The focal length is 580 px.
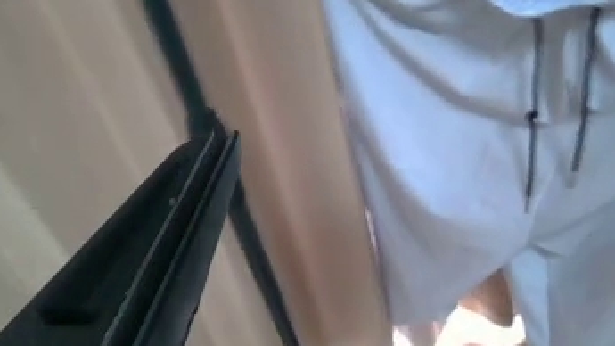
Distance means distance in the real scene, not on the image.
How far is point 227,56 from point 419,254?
348 mm

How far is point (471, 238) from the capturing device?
624 mm

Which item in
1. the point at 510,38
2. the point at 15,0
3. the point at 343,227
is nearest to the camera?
the point at 510,38

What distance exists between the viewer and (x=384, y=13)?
57.4cm

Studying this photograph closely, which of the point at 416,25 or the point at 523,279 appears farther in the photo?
the point at 523,279

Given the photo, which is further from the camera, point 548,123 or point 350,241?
point 350,241

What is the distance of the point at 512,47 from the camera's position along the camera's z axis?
474mm

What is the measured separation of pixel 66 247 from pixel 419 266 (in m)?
0.447

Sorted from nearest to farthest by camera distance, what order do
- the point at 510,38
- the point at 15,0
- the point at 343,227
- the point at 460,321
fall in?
the point at 510,38 < the point at 15,0 < the point at 343,227 < the point at 460,321

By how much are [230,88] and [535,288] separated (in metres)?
0.455

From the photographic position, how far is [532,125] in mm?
491

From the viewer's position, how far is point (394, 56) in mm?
606

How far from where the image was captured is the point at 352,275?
37.49 inches

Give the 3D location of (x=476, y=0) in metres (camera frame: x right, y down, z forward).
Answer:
(0.140, -0.143, 0.468)

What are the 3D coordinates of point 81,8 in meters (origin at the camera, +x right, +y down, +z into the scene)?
(-0.223, -0.166, 0.631)

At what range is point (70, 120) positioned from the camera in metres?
0.721

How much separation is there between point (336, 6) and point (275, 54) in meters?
0.115

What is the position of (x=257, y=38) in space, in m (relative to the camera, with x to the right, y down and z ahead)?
(-0.055, -0.156, 0.696)

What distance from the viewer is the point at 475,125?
1.893ft

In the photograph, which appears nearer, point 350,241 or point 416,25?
point 416,25

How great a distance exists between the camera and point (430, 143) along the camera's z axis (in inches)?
24.44

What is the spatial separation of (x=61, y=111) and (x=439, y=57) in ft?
1.409

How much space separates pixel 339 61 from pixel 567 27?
11.25 inches
